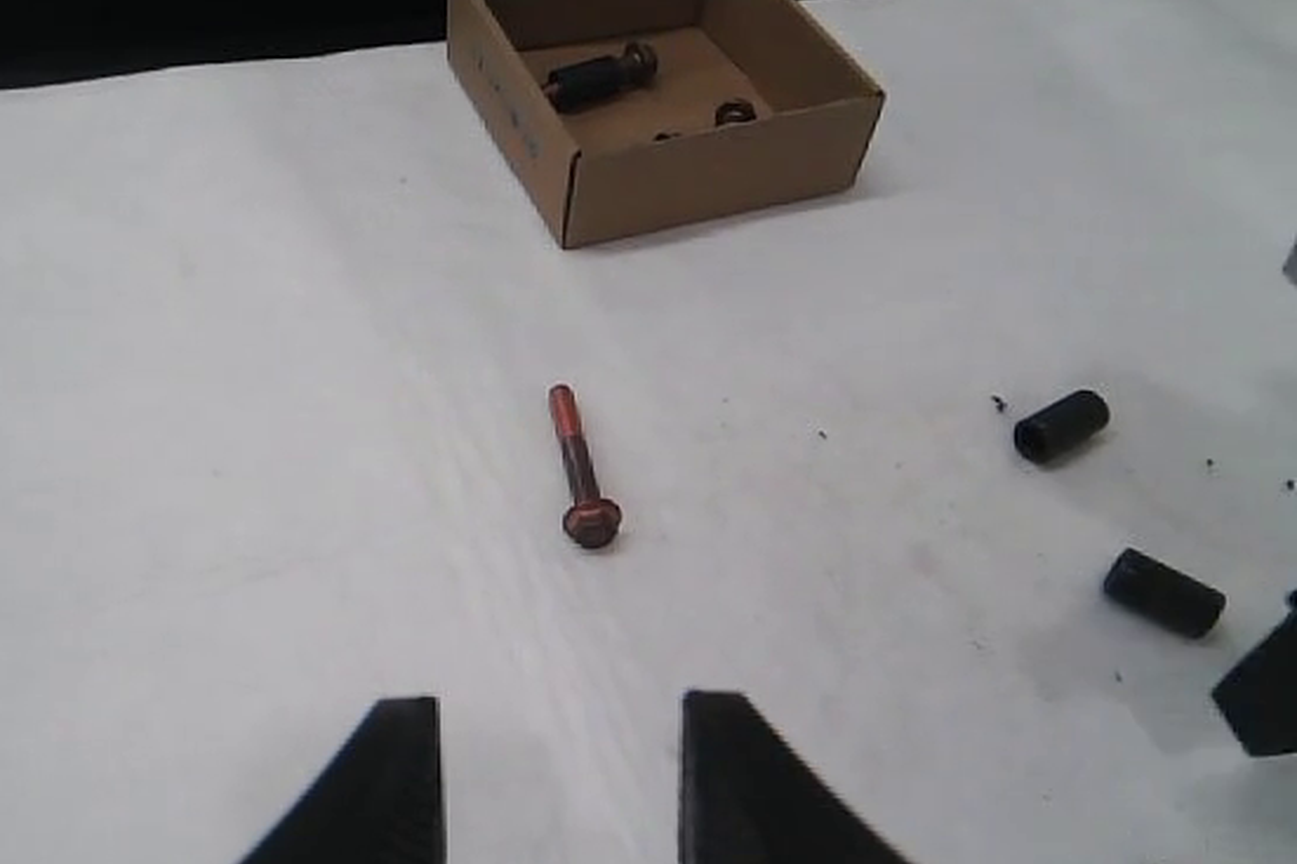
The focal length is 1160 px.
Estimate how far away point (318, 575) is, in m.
0.376
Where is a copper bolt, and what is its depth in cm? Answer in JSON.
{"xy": [580, 462], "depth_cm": 40.7}
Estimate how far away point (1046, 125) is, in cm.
59.6
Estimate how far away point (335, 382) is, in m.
0.433
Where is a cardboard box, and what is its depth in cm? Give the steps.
Pixel: (721, 182)
Edges: (477, 109), (869, 77)
Apparent span = √((869 − 477)² + (109 − 77)²) = 393 px
True span ≈ 17.5 cm
Depth = focal length × true span / apparent span = 1160 × 17.5 / 393 = 51.7 cm
